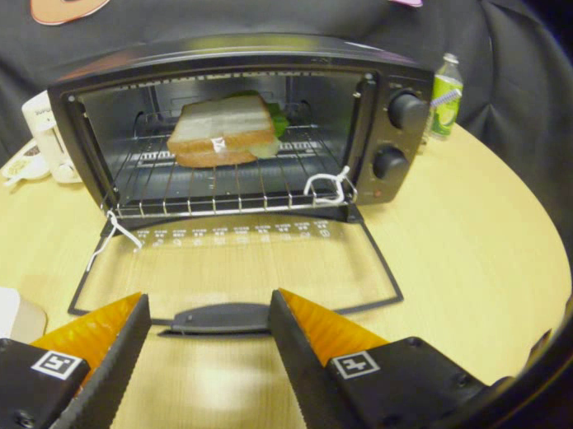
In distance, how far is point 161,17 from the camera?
0.441 meters

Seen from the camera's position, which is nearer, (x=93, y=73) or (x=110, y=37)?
(x=93, y=73)

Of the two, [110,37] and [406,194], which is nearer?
[406,194]

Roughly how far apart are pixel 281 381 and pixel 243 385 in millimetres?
28

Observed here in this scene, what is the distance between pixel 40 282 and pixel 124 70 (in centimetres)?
26.3

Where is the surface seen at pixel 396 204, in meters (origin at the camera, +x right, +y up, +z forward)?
(0.143, 0.012, 0.330)

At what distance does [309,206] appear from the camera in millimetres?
264

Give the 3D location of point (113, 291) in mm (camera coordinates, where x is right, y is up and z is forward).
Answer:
(-159, -89, 210)

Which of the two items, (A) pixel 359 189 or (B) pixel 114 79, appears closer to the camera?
(B) pixel 114 79

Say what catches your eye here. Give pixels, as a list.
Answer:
- round pale wood-grain counter (486, 239)
- wire rack (230, 193)

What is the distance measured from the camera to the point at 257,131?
22.3 cm

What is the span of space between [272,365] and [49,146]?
403 mm

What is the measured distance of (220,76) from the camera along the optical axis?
16.8cm

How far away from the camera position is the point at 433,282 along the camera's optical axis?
0.251 metres

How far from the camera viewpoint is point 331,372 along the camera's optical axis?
0.244 feet

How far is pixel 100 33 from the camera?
1.334 feet

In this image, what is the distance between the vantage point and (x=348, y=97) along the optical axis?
21.9 centimetres

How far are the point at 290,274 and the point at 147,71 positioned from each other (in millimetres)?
232
